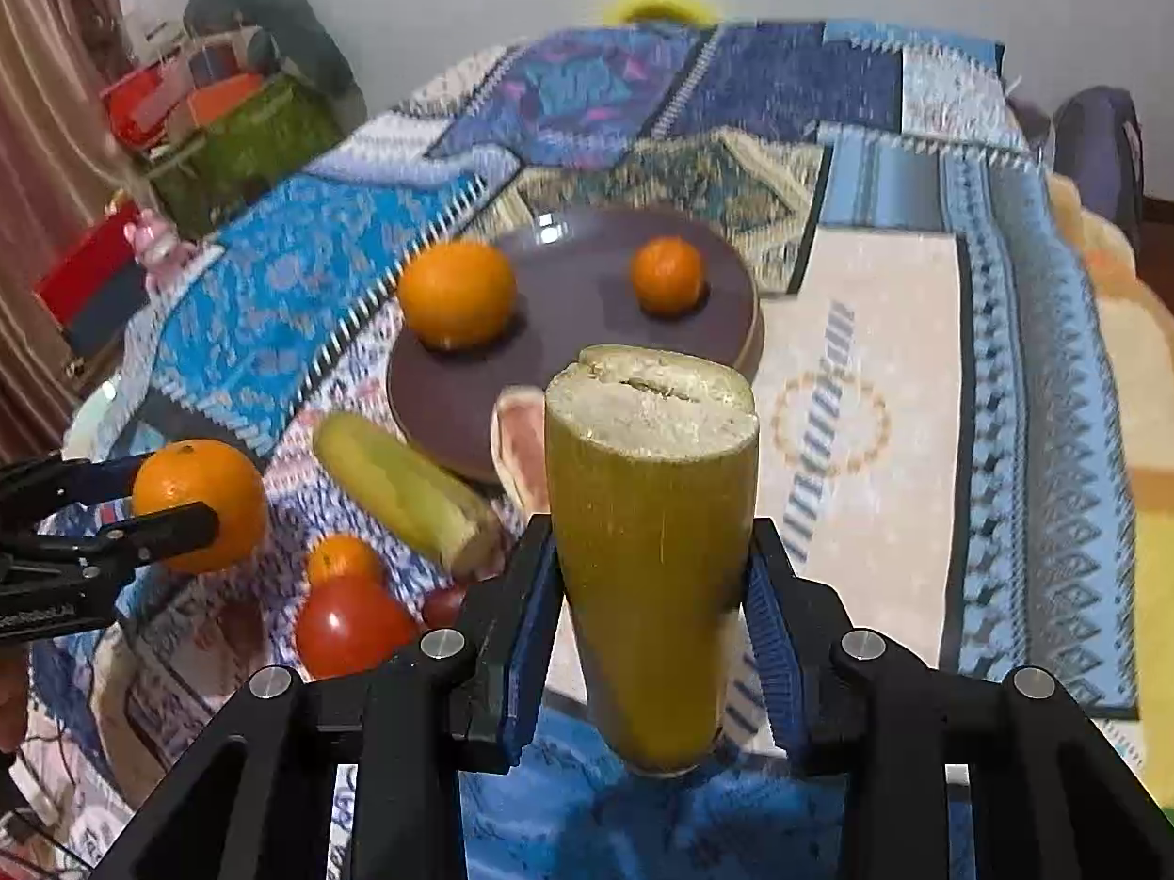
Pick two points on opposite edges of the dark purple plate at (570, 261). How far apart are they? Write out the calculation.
Physical size ≈ 19.4 cm
Edges: (389, 405), (736, 252)
Apparent size = √((736 - 389)² + (405 - 252)²) = 379 px
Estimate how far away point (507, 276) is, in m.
0.296
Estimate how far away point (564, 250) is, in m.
0.343
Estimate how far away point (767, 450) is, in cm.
24.6
